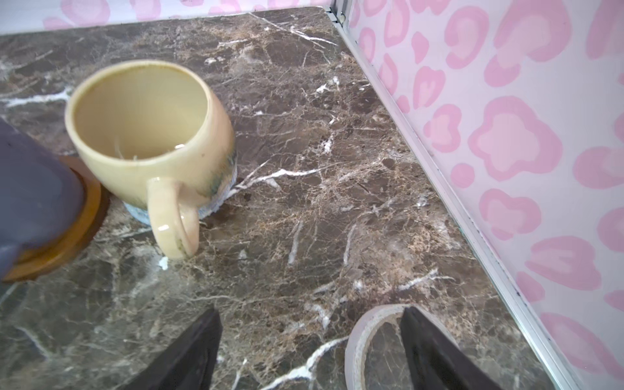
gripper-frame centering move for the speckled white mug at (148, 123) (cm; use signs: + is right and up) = (-13.7, 5.4)
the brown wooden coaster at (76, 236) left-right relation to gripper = left
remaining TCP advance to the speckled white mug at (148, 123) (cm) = 13.4
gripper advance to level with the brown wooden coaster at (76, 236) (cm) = 9.2
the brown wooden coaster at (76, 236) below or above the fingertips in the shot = above
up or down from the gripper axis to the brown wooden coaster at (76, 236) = down
